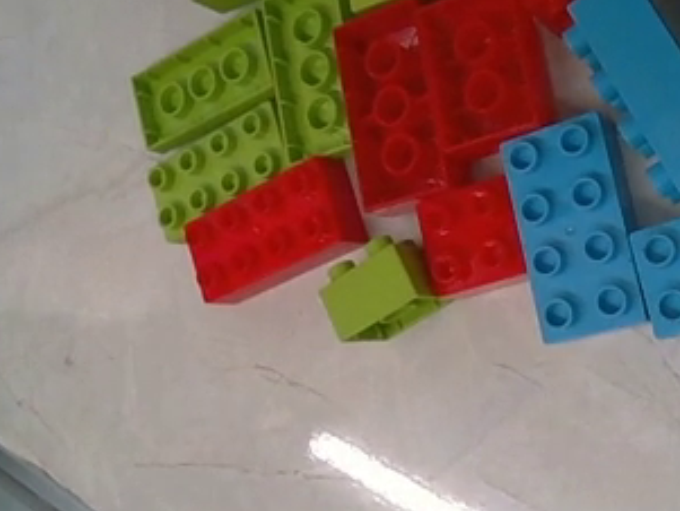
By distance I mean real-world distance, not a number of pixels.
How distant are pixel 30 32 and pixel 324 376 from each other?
8.57 inches

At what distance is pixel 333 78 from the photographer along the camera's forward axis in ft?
1.04

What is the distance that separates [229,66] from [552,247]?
15.2 centimetres

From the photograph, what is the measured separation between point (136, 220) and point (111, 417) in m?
0.08

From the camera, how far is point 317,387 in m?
0.33

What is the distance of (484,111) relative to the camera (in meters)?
0.27

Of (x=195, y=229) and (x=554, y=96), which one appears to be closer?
(x=554, y=96)

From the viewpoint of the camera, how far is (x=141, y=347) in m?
0.37

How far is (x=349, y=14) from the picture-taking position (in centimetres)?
31.7

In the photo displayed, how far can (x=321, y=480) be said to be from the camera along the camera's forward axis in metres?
0.32

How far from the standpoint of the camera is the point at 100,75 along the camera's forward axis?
0.39 metres

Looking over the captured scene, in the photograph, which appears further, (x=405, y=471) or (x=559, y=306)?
(x=405, y=471)

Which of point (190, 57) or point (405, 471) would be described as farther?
point (190, 57)

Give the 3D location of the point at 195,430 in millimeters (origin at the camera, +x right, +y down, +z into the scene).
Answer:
(-58, 70, 354)

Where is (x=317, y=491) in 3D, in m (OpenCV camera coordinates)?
(-0.008, 0.087, 0.323)

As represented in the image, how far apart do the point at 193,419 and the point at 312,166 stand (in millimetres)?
117

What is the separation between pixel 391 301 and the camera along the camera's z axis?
0.28 metres
